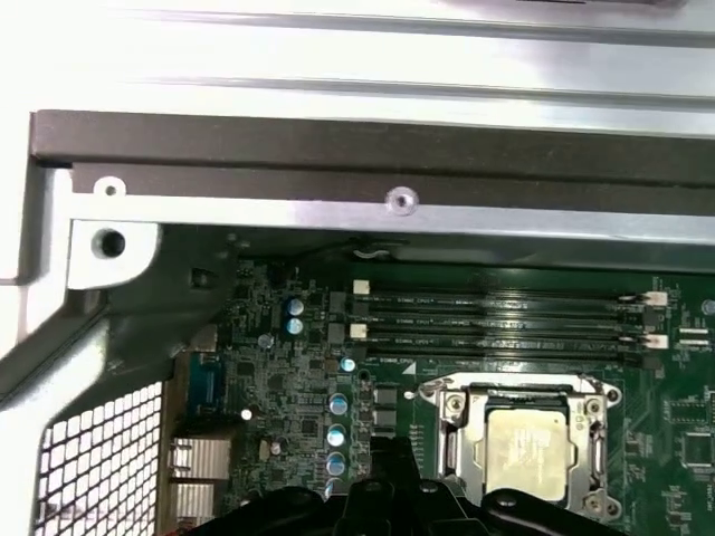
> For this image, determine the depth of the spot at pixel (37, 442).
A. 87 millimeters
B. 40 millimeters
A. 87 millimeters
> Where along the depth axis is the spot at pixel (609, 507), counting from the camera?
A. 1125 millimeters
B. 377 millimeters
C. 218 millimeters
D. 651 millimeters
C. 218 millimeters
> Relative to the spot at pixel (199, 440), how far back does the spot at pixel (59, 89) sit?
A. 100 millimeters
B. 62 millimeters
B. 62 millimeters
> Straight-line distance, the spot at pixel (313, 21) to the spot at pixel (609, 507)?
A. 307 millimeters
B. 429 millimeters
A. 307 millimeters
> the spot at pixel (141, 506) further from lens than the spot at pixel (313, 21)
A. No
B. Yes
A. No
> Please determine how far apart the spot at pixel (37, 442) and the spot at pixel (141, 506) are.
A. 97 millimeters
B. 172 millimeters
A. 97 millimeters
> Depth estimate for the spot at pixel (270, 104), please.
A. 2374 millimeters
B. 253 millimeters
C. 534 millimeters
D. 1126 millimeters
B. 253 millimeters
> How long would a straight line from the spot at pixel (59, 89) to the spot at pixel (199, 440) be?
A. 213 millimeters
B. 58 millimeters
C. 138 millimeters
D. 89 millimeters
A. 213 millimeters
